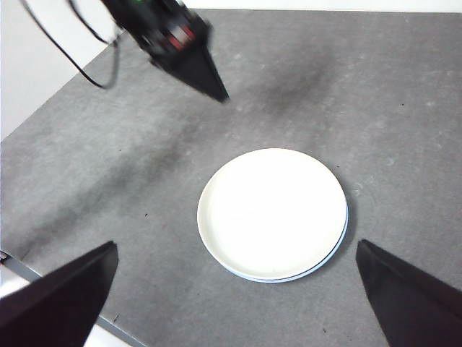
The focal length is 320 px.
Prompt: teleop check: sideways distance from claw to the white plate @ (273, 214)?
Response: Maybe 5.2 centimeters to the right.

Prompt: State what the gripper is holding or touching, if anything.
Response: Nothing

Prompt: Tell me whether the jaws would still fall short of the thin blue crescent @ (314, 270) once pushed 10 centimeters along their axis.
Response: Yes.

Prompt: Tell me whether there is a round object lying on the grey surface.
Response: Yes, there is a round object lying on it.

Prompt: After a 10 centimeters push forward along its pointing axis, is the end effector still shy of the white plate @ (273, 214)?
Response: Yes.

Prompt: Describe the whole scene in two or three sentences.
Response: A round white plate with a bluish edge lies on a dark grey, speckled surface. A blurry black object with a cable pokes in at the top left, and two dark, blurred gripper fingers show at the bottom corners. Pale areas are visible beyond the edges of the grey surface.

